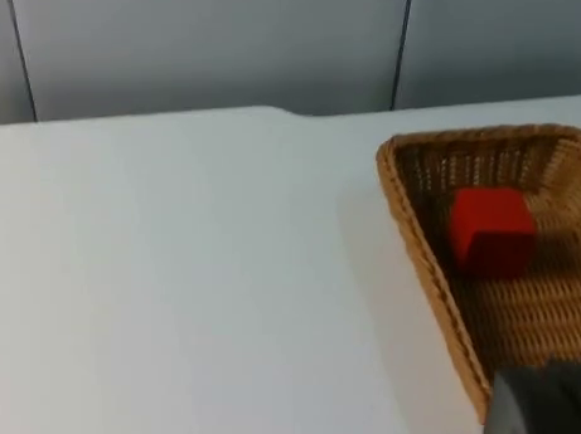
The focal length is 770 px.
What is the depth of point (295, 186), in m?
0.722
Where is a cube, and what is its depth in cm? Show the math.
Position in the image: (492, 232)
Opposite edges: (493, 188), (493, 277)
Span in pixels = 277 - 188 = 89 px
True span ≈ 7.1 cm
Depth = focal length * true span / span in pixels = 770 * 7.1 / 89 = 61.4 cm
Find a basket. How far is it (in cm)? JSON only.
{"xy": [567, 316], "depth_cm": 59.1}
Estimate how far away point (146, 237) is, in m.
0.665
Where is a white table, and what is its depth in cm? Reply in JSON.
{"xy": [100, 297], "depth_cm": 61.0}
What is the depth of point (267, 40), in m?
0.809
